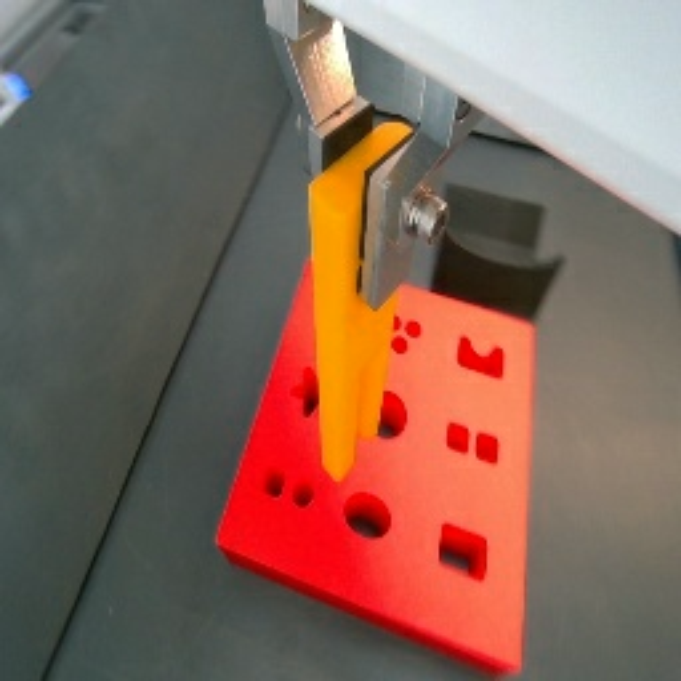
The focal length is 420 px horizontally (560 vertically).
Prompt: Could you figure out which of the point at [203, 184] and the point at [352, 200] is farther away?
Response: point at [203, 184]

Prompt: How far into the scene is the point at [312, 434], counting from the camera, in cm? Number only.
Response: 35.7

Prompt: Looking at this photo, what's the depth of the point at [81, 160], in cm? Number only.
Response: 39.2

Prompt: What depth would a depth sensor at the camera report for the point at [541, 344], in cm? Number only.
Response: 45.0

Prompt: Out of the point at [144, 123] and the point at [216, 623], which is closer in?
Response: point at [216, 623]

